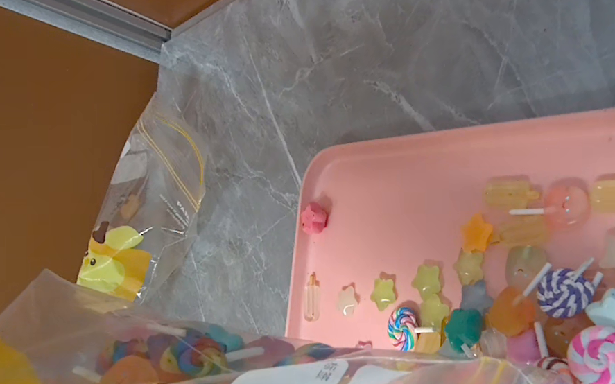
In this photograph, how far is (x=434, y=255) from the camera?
0.285 metres

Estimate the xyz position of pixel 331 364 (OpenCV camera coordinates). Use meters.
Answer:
(0.007, 0.047, 0.131)

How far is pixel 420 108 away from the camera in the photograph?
12.71 inches

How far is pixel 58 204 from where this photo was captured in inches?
28.03

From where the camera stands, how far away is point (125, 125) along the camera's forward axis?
0.768 meters

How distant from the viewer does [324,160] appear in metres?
0.384

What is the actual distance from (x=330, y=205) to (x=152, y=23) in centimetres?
51.0

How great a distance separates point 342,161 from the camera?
0.373 meters

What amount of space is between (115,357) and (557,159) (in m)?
0.217

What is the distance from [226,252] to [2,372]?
34.8 cm

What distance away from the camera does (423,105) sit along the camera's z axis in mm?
320

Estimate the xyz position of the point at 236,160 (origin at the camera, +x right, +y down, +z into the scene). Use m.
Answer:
(-0.070, -0.027, 0.523)

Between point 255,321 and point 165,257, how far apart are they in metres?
0.169

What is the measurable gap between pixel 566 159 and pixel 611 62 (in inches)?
1.93

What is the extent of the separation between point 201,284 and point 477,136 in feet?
1.227

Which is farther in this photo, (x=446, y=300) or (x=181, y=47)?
(x=181, y=47)

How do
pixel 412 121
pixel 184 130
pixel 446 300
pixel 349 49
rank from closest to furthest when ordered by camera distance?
pixel 446 300 → pixel 412 121 → pixel 349 49 → pixel 184 130

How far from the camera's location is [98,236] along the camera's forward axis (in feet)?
1.849

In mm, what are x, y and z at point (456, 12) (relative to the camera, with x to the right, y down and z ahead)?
(100, -108, 312)

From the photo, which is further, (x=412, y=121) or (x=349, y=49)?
(x=349, y=49)

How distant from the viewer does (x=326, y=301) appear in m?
0.363

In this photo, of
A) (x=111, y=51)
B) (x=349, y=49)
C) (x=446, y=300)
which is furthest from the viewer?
(x=111, y=51)
